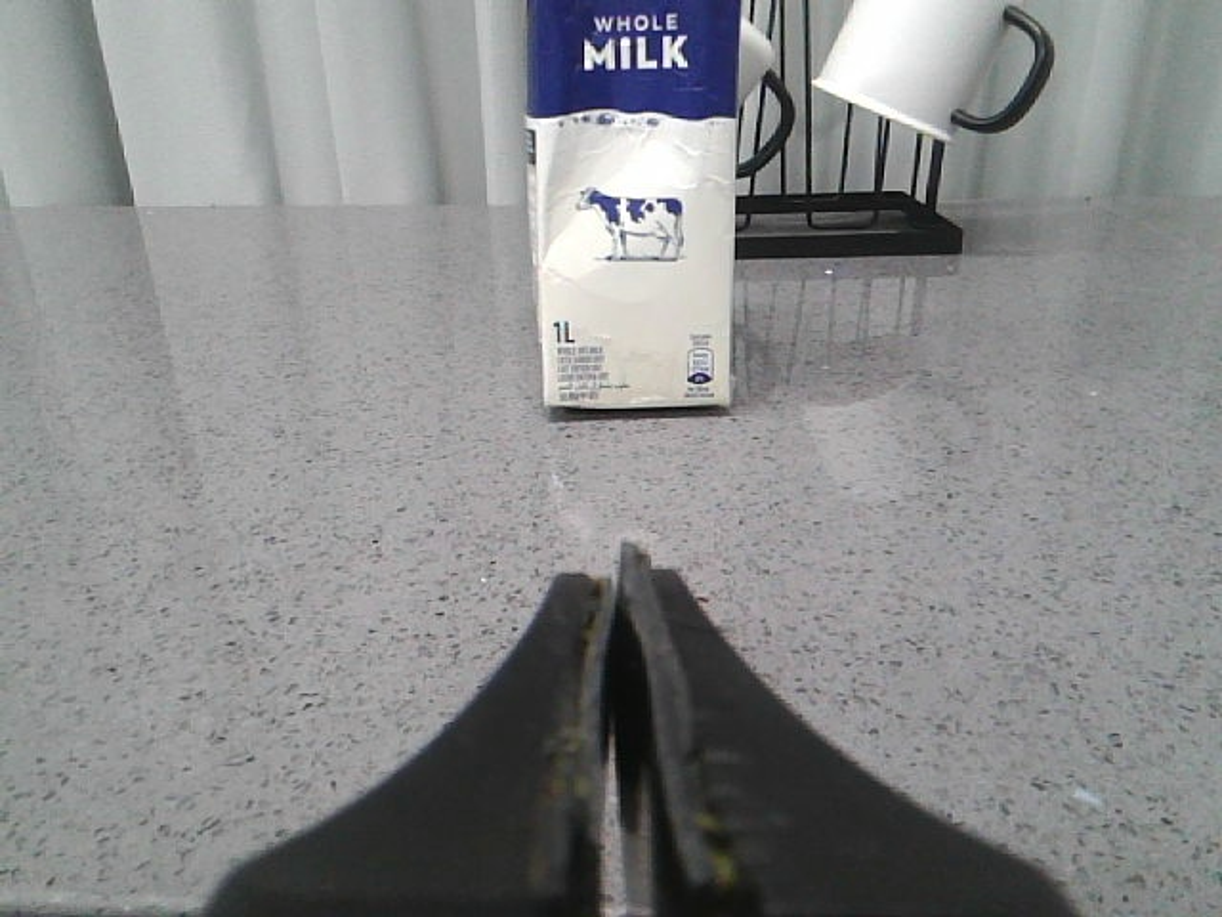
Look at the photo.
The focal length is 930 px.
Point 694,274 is 5.9 centimeters above the counter.
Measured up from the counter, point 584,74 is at 12.9 centimeters.
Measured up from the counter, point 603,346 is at 3.3 centimeters.
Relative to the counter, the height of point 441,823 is 10.4 centimeters.
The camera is 15.5 centimeters above the counter.
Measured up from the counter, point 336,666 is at 0.0 centimeters.
